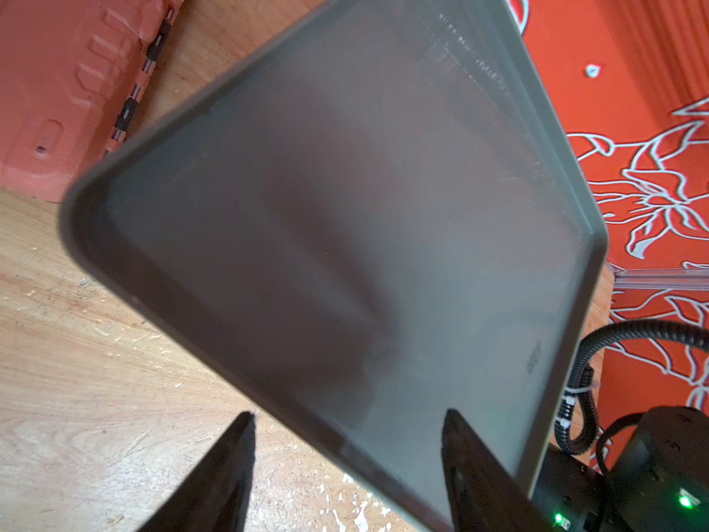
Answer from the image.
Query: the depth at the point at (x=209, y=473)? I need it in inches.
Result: Approximately 2.7in.
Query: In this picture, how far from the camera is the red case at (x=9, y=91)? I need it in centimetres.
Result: Approximately 16.1cm.
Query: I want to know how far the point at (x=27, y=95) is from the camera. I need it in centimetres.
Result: Approximately 16.5cm.
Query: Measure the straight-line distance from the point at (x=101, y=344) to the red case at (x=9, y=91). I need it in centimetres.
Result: Approximately 16.2cm.
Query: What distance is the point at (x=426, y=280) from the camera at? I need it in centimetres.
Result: Approximately 12.5cm.
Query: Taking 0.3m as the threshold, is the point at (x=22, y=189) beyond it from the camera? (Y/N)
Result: N.
